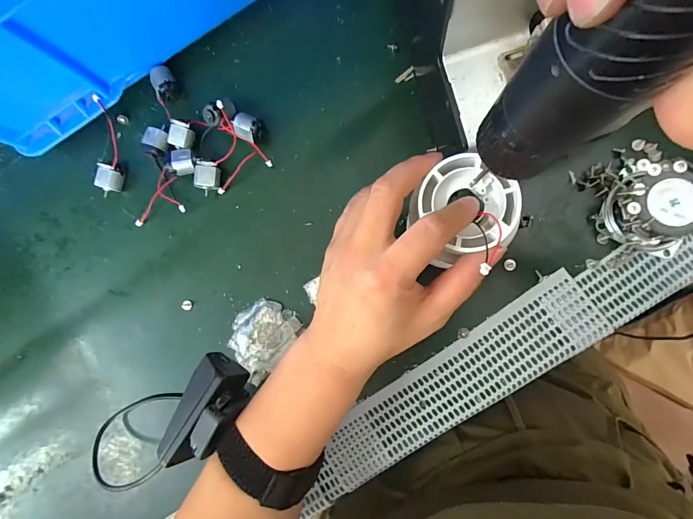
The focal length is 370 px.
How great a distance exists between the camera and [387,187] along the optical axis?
19.5 cm

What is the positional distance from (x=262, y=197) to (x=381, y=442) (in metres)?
0.215

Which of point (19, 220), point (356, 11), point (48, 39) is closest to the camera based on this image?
point (48, 39)

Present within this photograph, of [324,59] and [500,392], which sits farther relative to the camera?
[324,59]

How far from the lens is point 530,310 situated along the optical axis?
0.273 meters

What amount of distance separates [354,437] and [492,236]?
0.615 ft

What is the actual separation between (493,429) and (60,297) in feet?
1.287

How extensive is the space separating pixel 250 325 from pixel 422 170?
0.606 ft

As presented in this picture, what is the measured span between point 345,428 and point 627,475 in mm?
211

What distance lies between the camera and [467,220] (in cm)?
19.6

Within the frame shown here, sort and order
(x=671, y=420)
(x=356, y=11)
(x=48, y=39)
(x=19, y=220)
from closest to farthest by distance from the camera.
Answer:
(x=48, y=39) → (x=356, y=11) → (x=19, y=220) → (x=671, y=420)

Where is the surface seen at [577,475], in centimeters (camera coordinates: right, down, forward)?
(16.7, 15.6, 26.8)

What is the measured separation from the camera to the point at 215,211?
313 millimetres

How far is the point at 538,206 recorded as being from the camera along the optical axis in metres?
0.277

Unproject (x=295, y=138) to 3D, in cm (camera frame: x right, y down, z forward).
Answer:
(-4.2, -10.0, 30.6)

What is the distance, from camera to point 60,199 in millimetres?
326

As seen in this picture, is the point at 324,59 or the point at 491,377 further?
the point at 324,59

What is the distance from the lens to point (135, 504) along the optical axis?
1.073ft

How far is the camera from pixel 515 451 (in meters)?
0.280

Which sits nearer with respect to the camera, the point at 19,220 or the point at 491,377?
the point at 491,377

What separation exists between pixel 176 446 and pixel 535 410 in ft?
0.925

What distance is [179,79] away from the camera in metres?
0.310

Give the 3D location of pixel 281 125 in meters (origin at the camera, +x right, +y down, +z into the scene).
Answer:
(-0.054, -0.112, 0.309)
